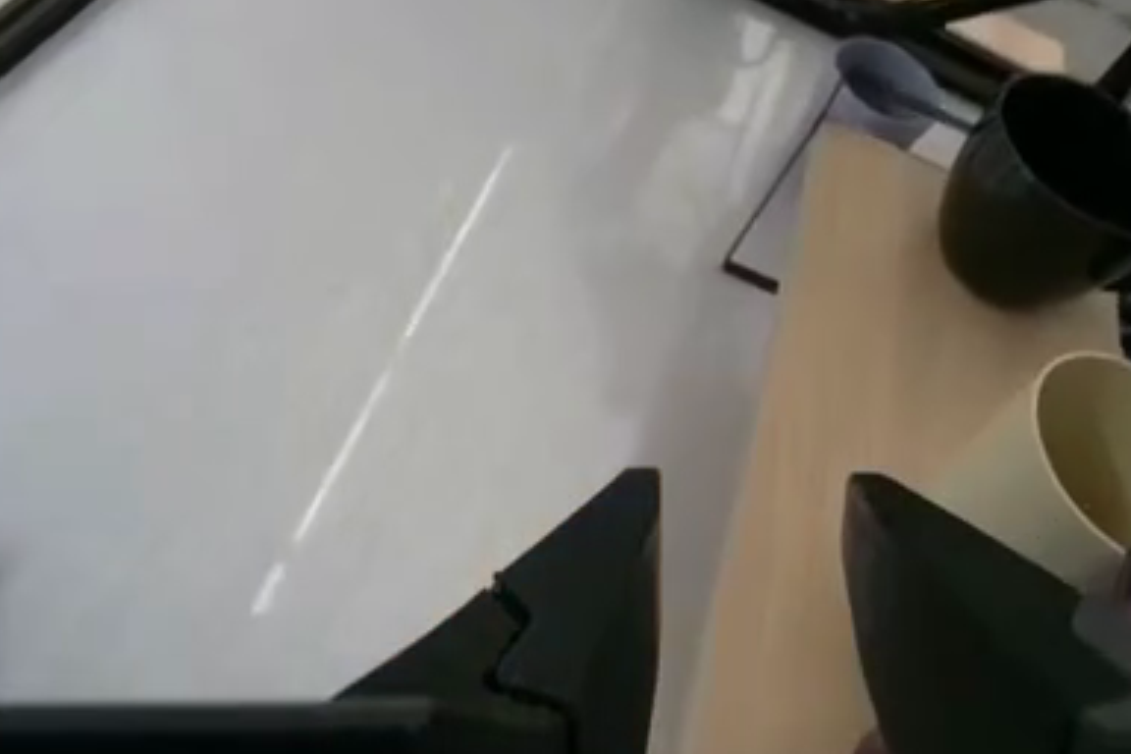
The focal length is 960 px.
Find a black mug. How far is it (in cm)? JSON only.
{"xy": [1032, 192], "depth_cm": 42.8}
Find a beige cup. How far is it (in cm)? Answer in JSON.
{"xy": [1091, 466], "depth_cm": 31.9}
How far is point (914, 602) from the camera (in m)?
0.08
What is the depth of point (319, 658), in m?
0.44
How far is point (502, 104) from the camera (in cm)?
65.2
